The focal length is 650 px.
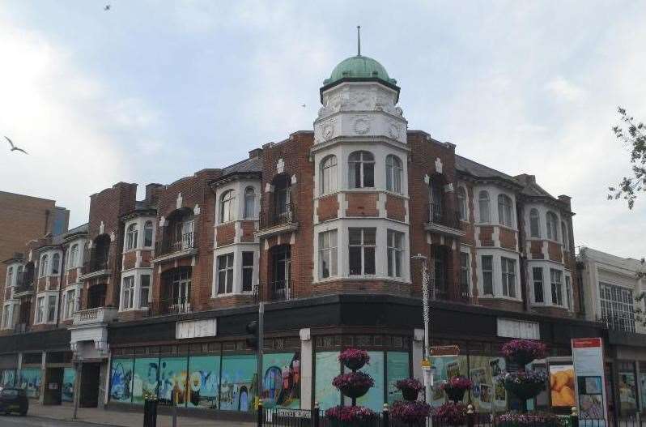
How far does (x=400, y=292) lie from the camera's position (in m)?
26.5

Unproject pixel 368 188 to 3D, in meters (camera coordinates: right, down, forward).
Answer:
(1.91, -1.05, 27.08)

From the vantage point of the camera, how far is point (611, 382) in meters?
35.1

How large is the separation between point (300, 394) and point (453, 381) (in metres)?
9.34

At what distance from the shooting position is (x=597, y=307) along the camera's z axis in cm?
3809

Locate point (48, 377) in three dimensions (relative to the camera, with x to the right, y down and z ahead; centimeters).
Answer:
(-1858, 1109, 4400)

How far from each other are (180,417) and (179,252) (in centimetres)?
851

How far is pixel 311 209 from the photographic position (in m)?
28.3

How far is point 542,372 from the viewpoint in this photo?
644 inches

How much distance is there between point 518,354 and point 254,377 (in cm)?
1477

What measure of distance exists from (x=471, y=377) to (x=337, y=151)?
455 inches

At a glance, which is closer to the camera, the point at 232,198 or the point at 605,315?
the point at 232,198

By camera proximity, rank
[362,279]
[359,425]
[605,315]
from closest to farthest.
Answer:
[359,425], [362,279], [605,315]

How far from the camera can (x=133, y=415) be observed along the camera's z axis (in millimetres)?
32375

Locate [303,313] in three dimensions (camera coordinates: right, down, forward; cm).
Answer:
(-77, 405, 2636)

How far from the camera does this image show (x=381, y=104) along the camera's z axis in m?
28.3

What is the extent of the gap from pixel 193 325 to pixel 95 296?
13704 millimetres

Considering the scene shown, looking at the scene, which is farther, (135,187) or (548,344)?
(135,187)

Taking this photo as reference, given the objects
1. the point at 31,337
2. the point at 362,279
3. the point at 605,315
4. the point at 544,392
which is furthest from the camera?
the point at 31,337

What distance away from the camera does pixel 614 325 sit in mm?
38969

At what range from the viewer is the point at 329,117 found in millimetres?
28453

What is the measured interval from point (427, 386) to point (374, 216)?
8039mm
